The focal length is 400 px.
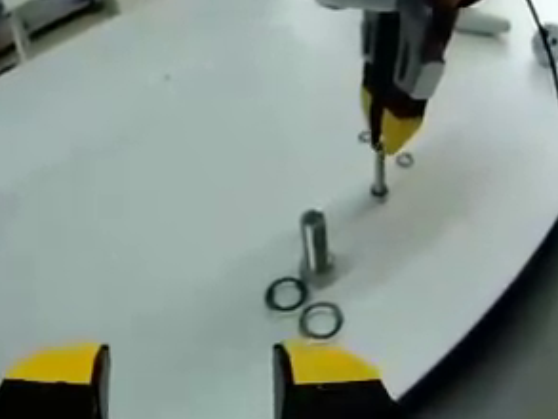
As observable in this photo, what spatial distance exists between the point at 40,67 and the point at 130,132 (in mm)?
583

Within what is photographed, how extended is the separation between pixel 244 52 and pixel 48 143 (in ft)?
1.242

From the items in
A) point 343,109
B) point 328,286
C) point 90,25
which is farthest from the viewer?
point 90,25

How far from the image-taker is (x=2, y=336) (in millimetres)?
333

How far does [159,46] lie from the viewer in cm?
78.1

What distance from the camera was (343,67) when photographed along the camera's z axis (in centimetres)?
57.9

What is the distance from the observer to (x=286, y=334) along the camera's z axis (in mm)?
314

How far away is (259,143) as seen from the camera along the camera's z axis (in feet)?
1.591

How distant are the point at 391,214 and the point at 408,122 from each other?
107mm

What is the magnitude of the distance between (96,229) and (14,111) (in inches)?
20.66

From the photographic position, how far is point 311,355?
0.102 metres

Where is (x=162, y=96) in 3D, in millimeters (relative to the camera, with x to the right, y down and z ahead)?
(-186, -185, 619)

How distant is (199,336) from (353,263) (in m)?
0.144

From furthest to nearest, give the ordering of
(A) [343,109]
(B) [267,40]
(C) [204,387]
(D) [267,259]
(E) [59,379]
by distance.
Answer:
(B) [267,40], (A) [343,109], (D) [267,259], (C) [204,387], (E) [59,379]

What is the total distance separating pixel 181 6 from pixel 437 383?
40.97 inches

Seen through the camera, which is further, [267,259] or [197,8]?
[197,8]

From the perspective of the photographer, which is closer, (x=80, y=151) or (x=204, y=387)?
(x=204, y=387)

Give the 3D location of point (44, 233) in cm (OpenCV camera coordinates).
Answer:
(-28.3, 3.5, 43.4)

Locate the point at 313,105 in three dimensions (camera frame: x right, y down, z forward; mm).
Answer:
(48, -134, 521)

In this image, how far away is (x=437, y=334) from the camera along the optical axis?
29.2cm

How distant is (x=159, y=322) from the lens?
33.5 centimetres

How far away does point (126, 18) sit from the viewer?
1.016 metres

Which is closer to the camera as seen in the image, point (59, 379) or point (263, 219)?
point (59, 379)
